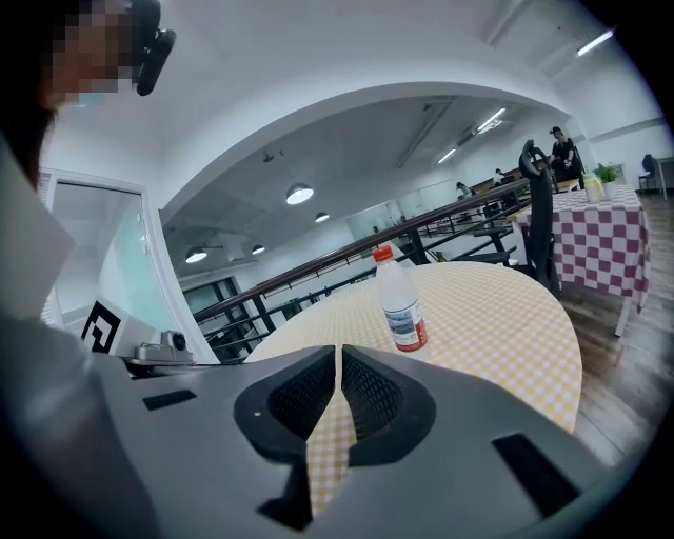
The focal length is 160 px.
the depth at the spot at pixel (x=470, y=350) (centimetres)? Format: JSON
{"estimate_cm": 21.7}

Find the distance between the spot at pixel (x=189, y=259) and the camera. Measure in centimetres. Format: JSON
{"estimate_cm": 296.2}

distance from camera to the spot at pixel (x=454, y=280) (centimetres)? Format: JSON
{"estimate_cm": 47.7}

